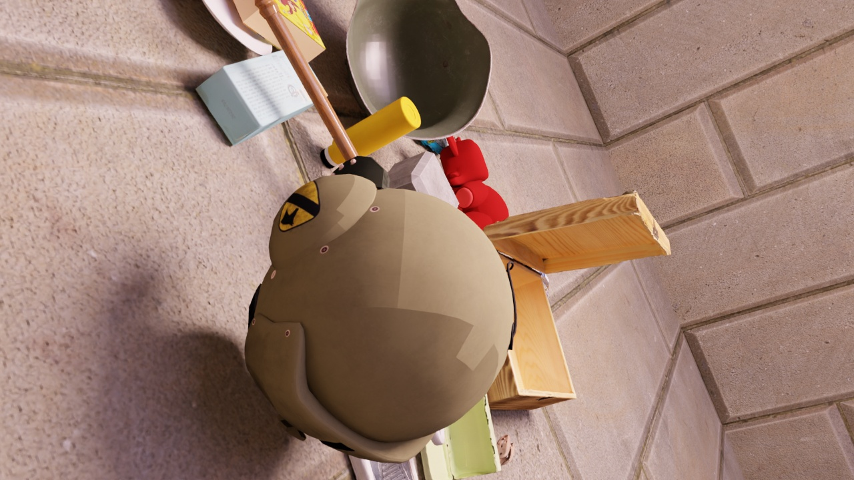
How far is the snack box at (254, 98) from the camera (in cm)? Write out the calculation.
Edge pixels: (210, 114), (295, 71)
Physical span ≈ 11.5 cm
Span in the image = √((295 - 210)² + (114 - 71)²) = 95 px
Focal length ≈ 610 px
Depth = focal length · physical span / span in the image = 610 · 11.5 / 95 = 73.8 cm
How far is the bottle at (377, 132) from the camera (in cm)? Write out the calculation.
Edge pixels: (322, 161), (417, 109)
Physical span ≈ 14.3 cm
Span in the image = √((417 - 322)² + (161 - 109)²) = 108 px
Depth = focal length · physical span / span in the image = 610 · 14.3 / 108 = 80.8 cm
